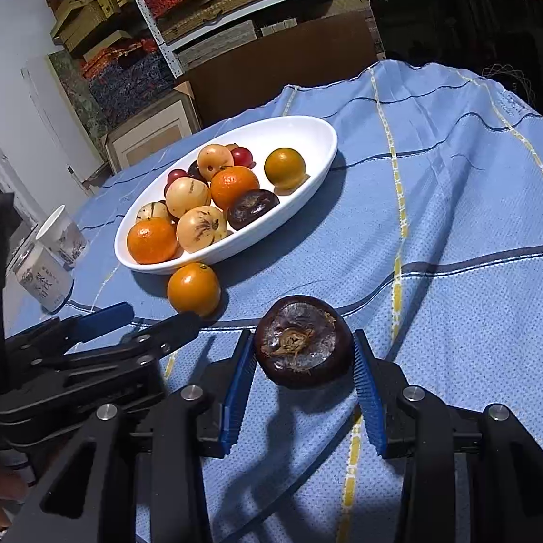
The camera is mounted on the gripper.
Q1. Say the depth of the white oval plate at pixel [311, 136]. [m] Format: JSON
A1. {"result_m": 0.30}

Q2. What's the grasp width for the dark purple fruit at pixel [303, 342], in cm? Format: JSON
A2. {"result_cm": 4}

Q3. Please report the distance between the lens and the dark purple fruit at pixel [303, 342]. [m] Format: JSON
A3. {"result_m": 0.11}

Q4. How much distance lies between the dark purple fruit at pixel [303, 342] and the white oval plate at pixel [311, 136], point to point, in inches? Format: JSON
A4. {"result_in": 10}

